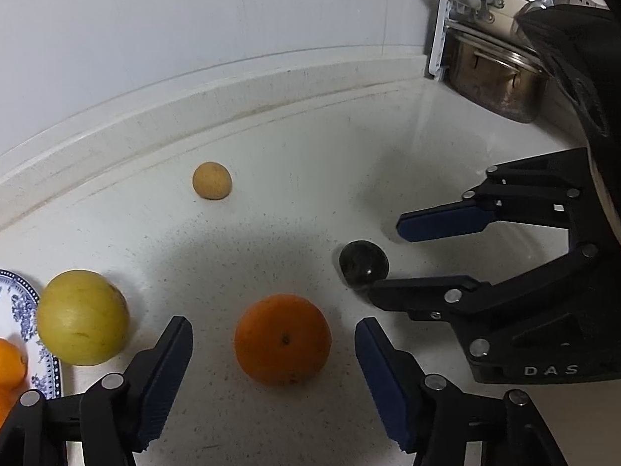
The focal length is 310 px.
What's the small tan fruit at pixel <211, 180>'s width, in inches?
1 inch

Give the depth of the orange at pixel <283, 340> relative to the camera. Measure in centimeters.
11 centimeters

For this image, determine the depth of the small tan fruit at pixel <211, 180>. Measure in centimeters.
21 centimeters

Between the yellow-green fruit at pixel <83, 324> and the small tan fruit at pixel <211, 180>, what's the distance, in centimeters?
13 centimeters

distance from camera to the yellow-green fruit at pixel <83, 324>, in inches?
4 inches

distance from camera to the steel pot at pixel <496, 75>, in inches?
13 inches

